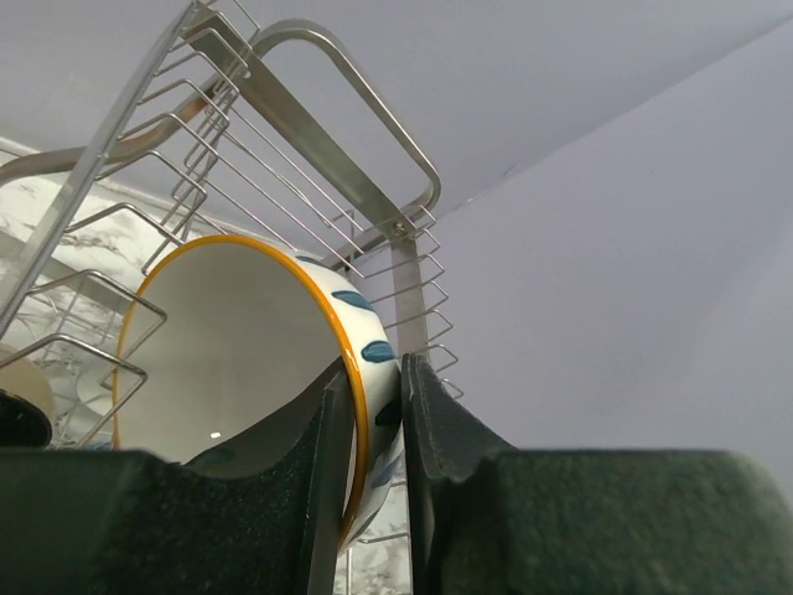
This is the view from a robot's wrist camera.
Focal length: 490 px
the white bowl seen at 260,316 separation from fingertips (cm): 5.8
